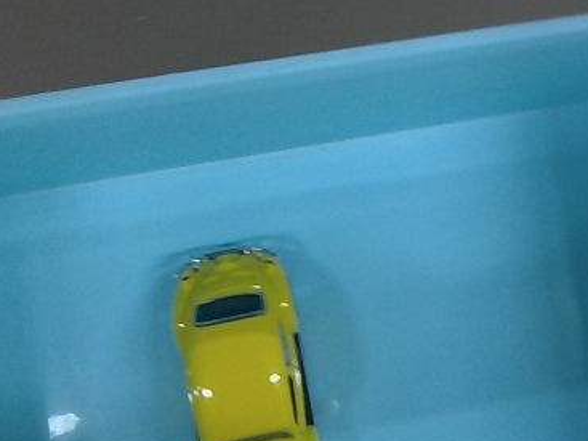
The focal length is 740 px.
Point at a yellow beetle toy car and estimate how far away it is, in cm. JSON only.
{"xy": [237, 326], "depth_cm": 26.8}
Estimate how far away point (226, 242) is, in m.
0.307
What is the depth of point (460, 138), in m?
0.316
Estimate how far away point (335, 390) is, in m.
0.313
